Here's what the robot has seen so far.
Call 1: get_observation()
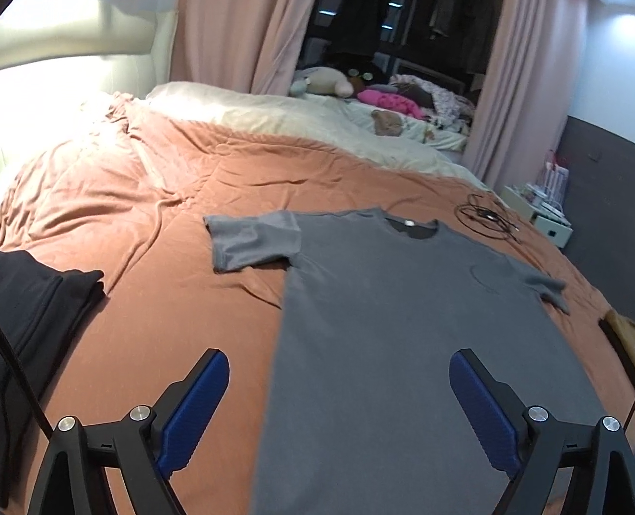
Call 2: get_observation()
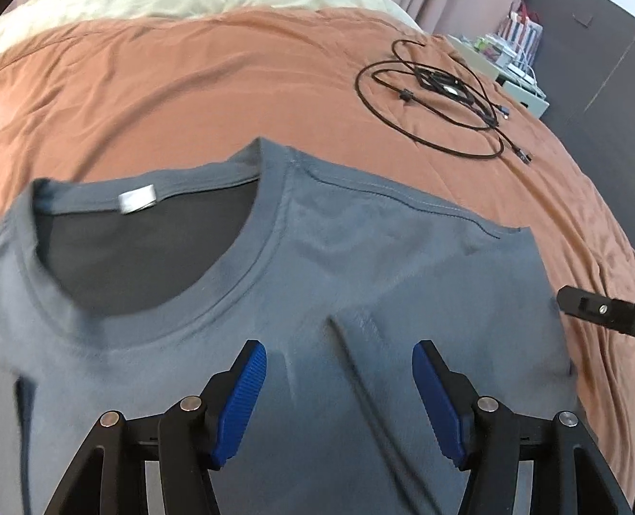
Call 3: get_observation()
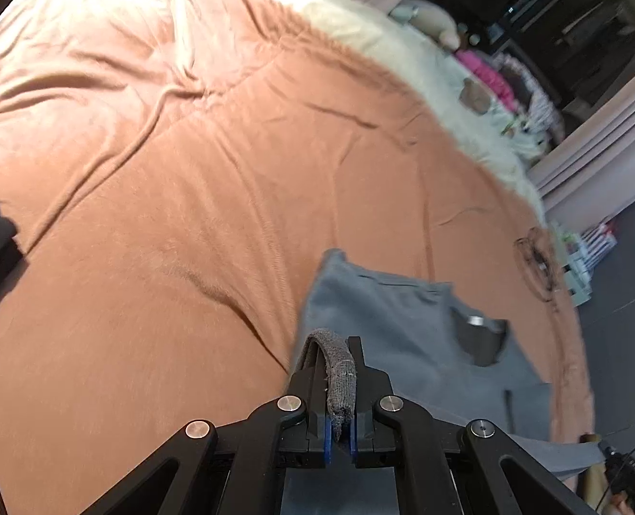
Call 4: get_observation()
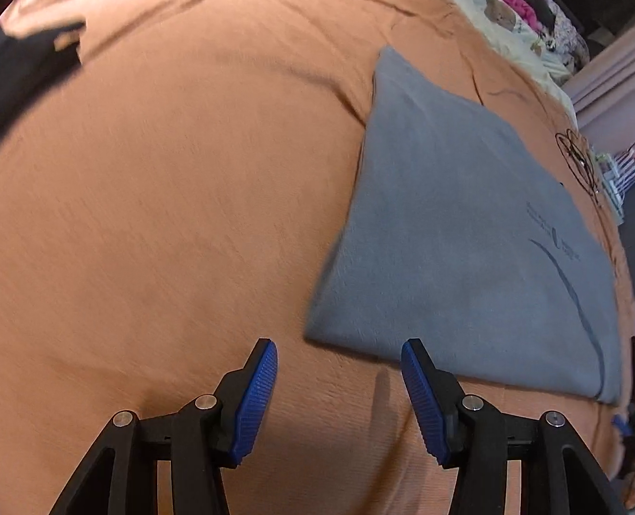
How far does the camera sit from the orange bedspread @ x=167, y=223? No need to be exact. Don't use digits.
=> thirteen centimetres
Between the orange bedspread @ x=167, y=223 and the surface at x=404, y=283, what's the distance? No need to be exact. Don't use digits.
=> thirteen centimetres
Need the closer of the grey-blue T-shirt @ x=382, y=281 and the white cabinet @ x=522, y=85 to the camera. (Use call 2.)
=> the grey-blue T-shirt
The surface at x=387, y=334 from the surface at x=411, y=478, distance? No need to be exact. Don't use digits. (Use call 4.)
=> eight centimetres
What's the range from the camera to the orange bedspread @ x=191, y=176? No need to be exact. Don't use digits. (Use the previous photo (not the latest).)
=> twenty-nine centimetres
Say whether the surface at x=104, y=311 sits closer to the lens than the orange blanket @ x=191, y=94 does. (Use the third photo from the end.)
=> yes
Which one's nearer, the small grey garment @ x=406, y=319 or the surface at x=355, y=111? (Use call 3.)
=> the small grey garment @ x=406, y=319
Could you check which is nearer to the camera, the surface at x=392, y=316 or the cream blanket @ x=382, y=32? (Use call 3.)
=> the surface at x=392, y=316
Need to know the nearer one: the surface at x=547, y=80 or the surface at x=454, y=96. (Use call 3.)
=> the surface at x=454, y=96
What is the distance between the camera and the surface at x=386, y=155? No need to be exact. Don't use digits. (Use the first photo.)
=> one hundred ten centimetres
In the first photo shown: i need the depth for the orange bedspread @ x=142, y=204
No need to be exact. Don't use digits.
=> fifty-six centimetres
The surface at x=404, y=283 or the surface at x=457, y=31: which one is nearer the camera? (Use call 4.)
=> the surface at x=404, y=283
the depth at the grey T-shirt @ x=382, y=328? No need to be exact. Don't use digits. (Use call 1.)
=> forty centimetres
